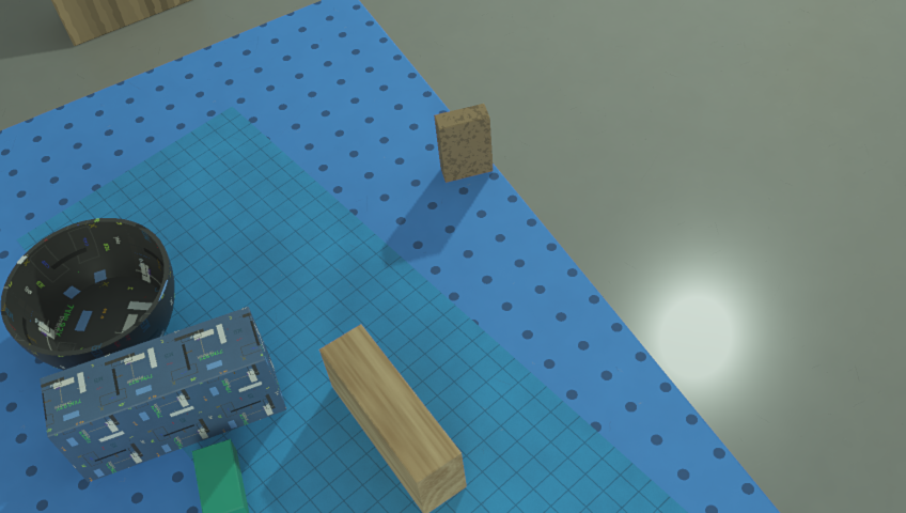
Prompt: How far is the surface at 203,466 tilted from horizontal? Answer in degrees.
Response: roughly 0 degrees

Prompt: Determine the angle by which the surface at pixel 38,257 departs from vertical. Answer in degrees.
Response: roughly 5 degrees

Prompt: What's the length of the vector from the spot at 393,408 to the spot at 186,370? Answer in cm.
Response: roughly 15 cm

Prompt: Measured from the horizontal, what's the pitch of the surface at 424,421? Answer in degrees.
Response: roughly 0 degrees

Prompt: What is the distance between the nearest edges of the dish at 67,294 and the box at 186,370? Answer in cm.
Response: roughly 2 cm

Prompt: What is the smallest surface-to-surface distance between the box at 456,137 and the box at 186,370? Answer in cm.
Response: roughly 22 cm

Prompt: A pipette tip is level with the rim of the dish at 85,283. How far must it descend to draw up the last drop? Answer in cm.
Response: roughly 5 cm

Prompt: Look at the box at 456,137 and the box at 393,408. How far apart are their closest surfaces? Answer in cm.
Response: roughly 19 cm

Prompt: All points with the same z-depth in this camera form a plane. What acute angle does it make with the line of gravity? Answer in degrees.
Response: roughly 53 degrees

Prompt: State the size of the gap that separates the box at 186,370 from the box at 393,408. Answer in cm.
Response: roughly 4 cm

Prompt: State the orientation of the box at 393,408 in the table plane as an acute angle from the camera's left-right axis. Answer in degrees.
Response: roughly 55 degrees

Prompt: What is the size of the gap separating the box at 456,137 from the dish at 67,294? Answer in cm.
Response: roughly 24 cm

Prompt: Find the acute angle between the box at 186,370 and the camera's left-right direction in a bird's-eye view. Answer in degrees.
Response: roughly 21 degrees

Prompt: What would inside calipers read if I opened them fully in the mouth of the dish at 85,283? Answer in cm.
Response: roughly 12 cm

